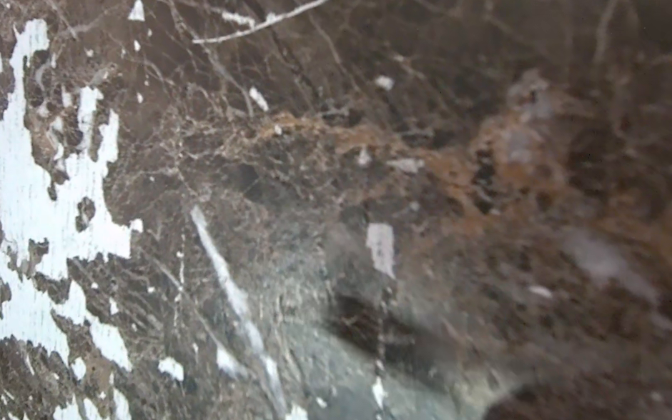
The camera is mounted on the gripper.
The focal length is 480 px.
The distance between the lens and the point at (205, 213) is 14cm.
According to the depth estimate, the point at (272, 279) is 13cm from the camera.
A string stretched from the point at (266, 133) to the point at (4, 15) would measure 13cm.
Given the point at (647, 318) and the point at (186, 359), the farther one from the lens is the point at (186, 359).
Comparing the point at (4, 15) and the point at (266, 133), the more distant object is the point at (4, 15).
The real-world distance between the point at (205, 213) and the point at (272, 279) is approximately 3cm.
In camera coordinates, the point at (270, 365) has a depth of 13cm.
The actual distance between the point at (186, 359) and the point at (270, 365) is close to 3cm.
